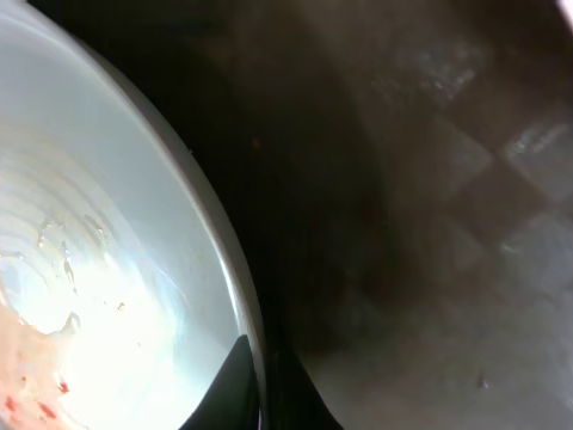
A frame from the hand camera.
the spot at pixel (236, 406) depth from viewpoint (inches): 2.4
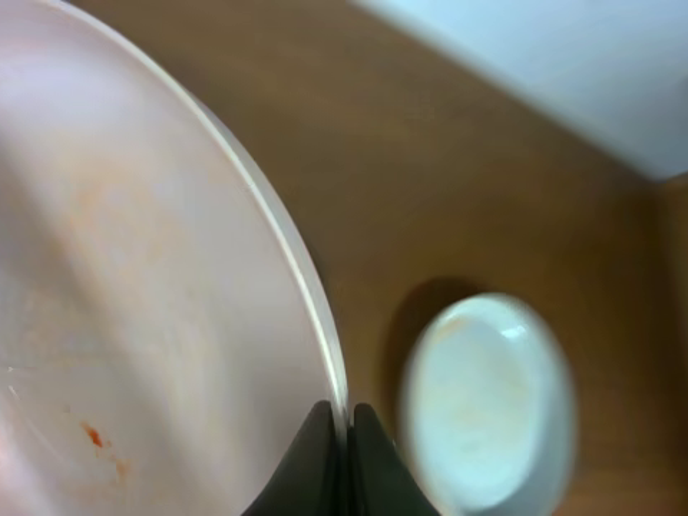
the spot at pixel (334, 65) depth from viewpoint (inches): 15.9
